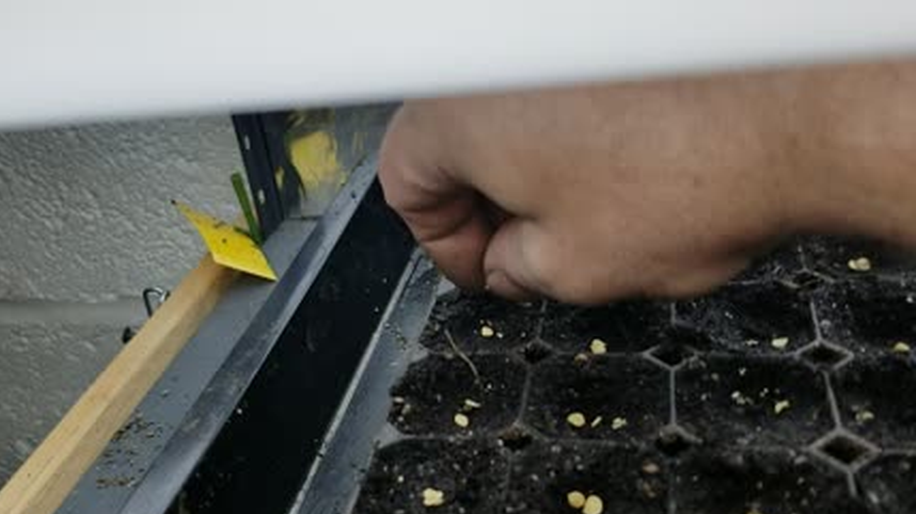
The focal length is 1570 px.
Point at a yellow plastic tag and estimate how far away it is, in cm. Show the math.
Pixel: (229, 244)
Edge pixels: (174, 203), (274, 280)
Size in pixels = sqrt((274 - 174)^2 + (280 - 203)^2) = 126 px
Physical size: about 4.2 cm
Depth = focal length * physical size / size in pixels = 1570 * 4.2 / 126 = 52.3 cm
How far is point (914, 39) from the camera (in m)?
0.230
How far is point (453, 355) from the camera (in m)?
0.502
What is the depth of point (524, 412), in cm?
46.8
